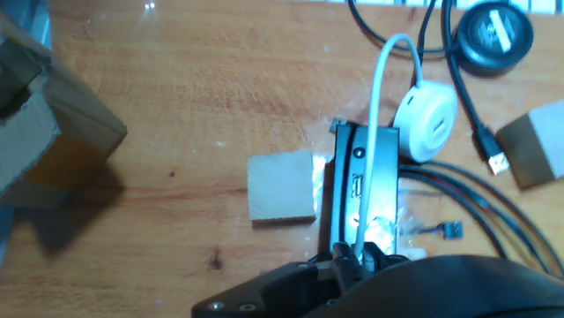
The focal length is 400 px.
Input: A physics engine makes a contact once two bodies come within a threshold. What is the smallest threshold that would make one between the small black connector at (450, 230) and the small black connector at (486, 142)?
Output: 0.049 m
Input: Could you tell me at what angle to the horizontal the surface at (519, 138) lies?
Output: 85 deg
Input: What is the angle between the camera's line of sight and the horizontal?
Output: 74 deg
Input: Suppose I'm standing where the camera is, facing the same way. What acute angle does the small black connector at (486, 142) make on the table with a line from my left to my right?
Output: 70 deg
